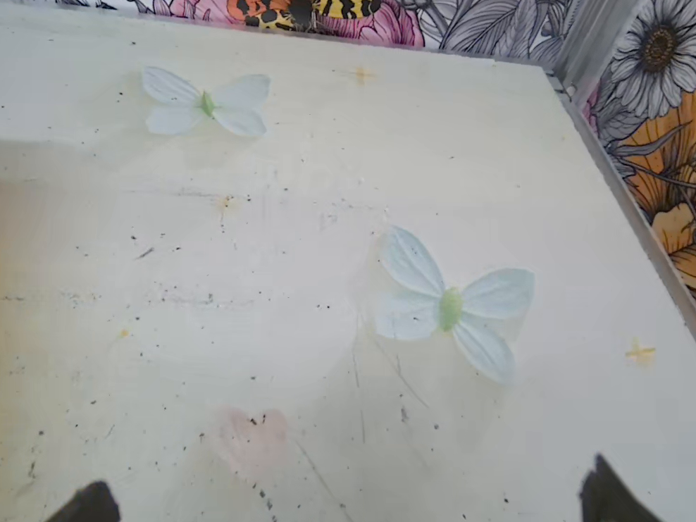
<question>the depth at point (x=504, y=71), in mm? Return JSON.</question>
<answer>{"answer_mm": 480}</answer>
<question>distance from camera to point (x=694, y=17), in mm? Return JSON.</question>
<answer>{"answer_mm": 401}</answer>
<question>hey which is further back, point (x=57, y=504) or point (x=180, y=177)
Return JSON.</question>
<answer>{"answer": "point (x=180, y=177)"}</answer>
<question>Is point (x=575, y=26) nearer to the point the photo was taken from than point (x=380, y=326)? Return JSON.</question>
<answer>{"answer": false}</answer>
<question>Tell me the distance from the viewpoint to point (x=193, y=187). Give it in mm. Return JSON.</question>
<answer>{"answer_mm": 322}</answer>
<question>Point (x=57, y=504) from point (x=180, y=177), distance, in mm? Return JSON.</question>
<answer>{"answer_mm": 191}</answer>
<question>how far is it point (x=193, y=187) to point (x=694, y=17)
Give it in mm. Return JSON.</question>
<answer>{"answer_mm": 445}</answer>
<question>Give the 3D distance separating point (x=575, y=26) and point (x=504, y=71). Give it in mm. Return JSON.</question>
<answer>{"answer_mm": 114}</answer>
